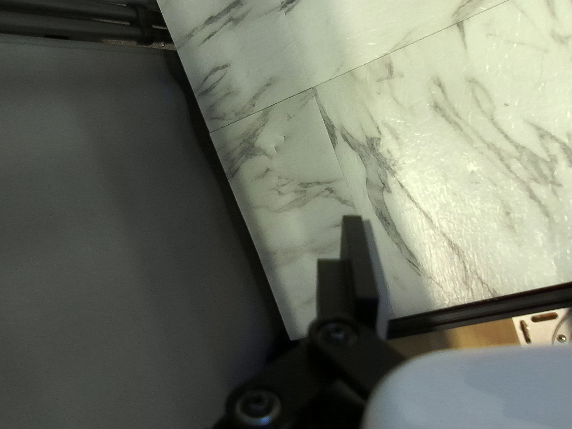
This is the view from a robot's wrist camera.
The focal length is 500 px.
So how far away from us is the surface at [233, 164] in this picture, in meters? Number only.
0.68
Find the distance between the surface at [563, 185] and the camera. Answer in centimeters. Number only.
53
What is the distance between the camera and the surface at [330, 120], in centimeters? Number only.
62
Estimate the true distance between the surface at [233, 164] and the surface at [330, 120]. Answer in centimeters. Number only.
15
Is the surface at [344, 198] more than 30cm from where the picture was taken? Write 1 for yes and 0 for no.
1
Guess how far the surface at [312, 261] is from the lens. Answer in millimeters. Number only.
669
